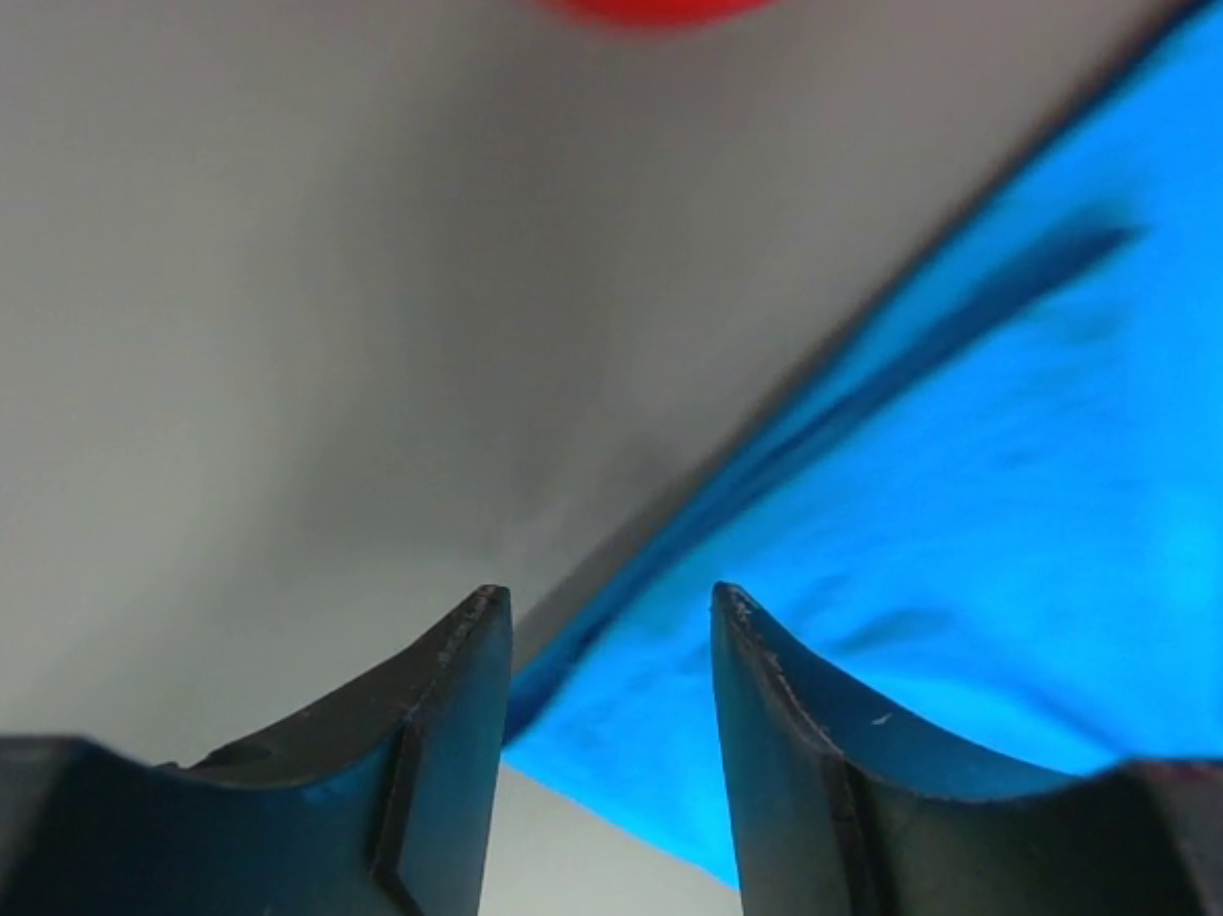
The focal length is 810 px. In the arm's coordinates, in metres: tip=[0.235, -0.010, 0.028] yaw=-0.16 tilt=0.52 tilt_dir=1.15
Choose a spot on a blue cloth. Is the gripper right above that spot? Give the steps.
Blue cloth: pixel (995, 513)
Going straight down, the gripper lands at: (595, 558)
Gap right in the image ~ 0.084 m
Gap up in the image ~ 0.007 m
Image right, in the arm's axes = (cos(yaw), sin(yaw)) = (cos(-0.16), sin(-0.16)) = (0.987, -0.159)
Image up, in the arm's axes = (-sin(yaw), cos(yaw)) = (0.159, 0.987)
Move = gap right * image right + gap up * image up = 0.084 * (0.987, -0.159) + 0.007 * (0.159, 0.987) = (0.084, -0.006) m
New position = tip + move = (0.235, -0.010) + (0.084, -0.006) = (0.319, -0.016) m
Length of the move = sqrt(0.084**2 + (-0.006)**2) = 0.084 m
Lined up (within 0.02 m)? 0.084 >= 0.02, so no
